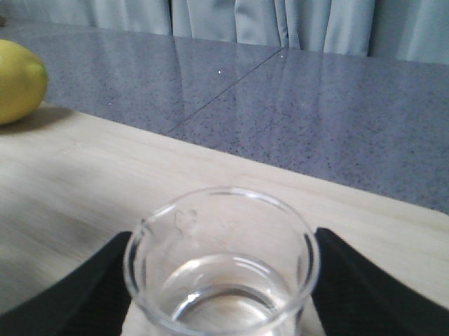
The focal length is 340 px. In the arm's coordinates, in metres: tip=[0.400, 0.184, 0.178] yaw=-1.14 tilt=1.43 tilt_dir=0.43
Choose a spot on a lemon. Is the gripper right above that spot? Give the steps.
Lemon: at (22, 69)
Going straight down, the gripper lands at: (231, 293)
Gap right in the picture: about -0.147 m
Gap up in the picture: about 0.174 m
Picture right, in the arm's axes = (cos(yaw), sin(yaw)) = (cos(-1.14), sin(-1.14)) = (0.418, -0.909)
Picture up, in the arm's axes = (-sin(yaw), cos(yaw)) = (0.909, 0.418)
Move = gap right * picture right + gap up * picture up = -0.147 * (0.418, -0.909) + 0.174 * (0.909, 0.418) = (0.097, 0.206) m
Target = tip + move = (0.400, 0.184) + (0.097, 0.206) = (0.497, 0.390) m
Distance to move = sqrt(0.097^2 + 0.206^2) = 0.228 m
Lined up (within 0.02 m)? 0.228 >= 0.02, so no
